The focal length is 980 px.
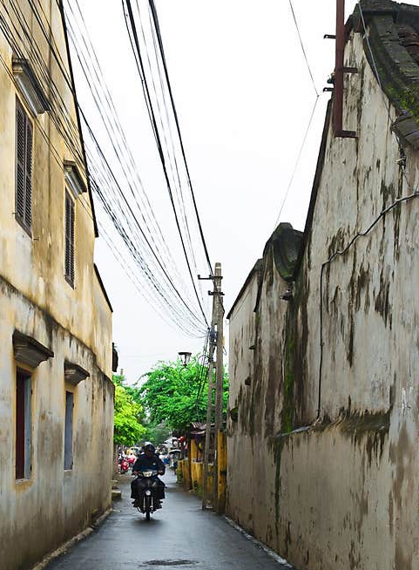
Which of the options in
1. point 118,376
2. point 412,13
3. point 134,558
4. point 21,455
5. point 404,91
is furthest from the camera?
point 118,376

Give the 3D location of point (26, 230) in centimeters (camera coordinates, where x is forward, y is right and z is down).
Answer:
(1178, -222, -66)

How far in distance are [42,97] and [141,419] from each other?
6576 cm

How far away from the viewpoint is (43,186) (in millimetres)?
13265

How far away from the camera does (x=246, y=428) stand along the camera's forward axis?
69.6ft

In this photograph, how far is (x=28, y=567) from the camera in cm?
1170

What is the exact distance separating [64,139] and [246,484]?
29.2 feet

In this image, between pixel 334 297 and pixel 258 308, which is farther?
pixel 258 308

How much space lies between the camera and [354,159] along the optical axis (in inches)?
389

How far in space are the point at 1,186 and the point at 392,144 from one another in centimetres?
426

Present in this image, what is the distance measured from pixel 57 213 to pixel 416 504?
8.92 metres

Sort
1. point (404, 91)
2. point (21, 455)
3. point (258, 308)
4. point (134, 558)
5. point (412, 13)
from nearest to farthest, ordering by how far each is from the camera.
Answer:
point (404, 91), point (412, 13), point (21, 455), point (134, 558), point (258, 308)

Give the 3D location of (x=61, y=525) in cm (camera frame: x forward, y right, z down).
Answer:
(1503, -230, 373)

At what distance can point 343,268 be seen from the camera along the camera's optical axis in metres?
10.5

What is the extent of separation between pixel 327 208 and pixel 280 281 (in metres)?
5.02

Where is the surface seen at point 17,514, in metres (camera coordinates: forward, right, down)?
(10.98, -2.18, 2.61)

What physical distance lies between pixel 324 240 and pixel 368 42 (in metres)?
3.25

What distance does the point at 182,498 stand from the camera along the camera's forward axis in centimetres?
3870

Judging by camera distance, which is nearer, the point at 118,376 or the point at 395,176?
the point at 395,176

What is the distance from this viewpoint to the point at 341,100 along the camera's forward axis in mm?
10126

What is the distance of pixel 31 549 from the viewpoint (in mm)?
11949

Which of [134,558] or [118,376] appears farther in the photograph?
[118,376]

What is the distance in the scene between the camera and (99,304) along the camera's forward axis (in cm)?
2227
